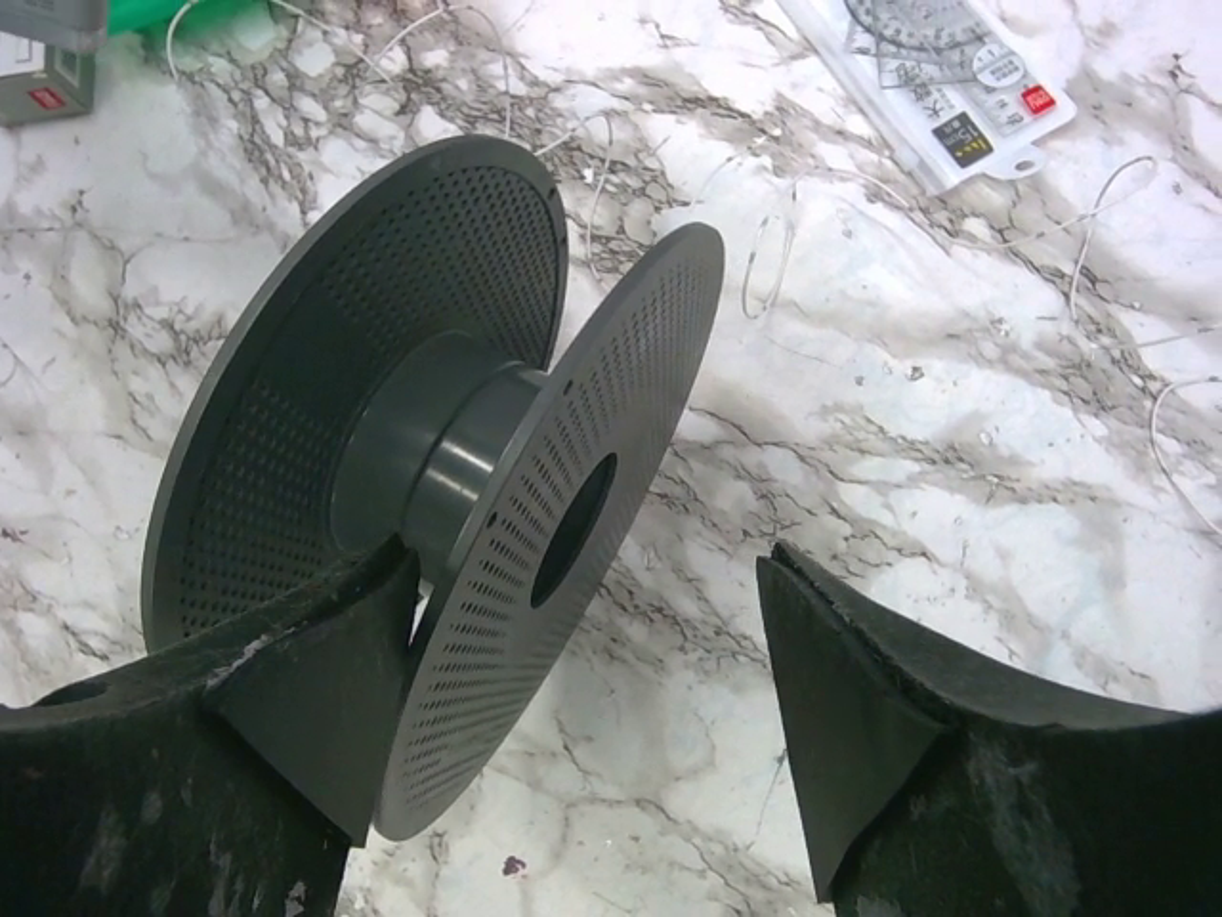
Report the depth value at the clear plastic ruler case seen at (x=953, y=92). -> 361 mm
